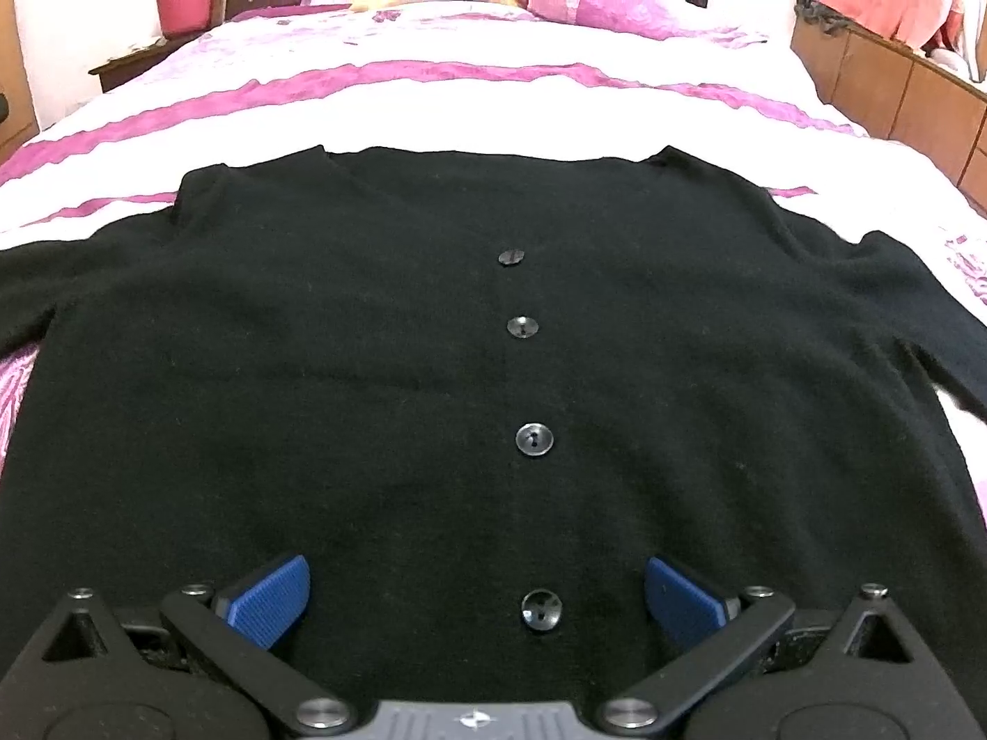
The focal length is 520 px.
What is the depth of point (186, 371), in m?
0.187
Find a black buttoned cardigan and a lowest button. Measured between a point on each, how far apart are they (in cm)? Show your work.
Black buttoned cardigan: at (353, 362), depth ~ 19.4 cm
Lowest button: at (540, 610), depth ~ 14.2 cm
Offset across the image ~ 10.2 cm
Depth offset = 19.4 - 14.2 = 5.2 cm
Straight-line distance = sqrt(offset across the image**2 + depth offset**2) = sqrt(10.2**2 + 5.2**2) = 11.4 cm
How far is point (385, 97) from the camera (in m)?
0.392
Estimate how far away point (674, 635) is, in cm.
11.3
